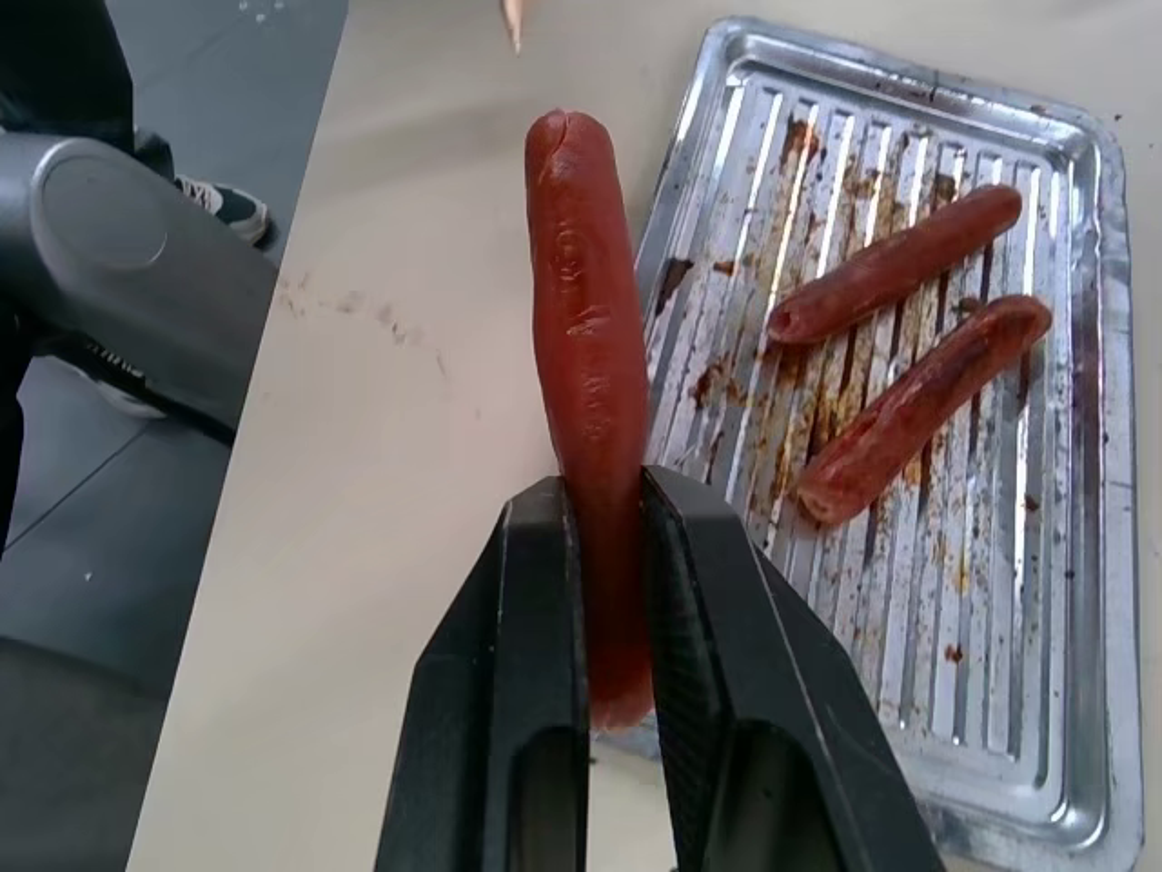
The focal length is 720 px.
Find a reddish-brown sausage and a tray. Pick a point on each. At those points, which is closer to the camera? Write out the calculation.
Reddish-brown sausage: at (587, 317), depth ≈ 9.3 cm
Tray: at (977, 600), depth ≈ 18.3 cm
Comparison: 9.3 < 18.3
Closer: reddish-brown sausage
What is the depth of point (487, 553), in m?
0.073
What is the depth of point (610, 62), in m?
0.239
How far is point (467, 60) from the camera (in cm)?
23.5
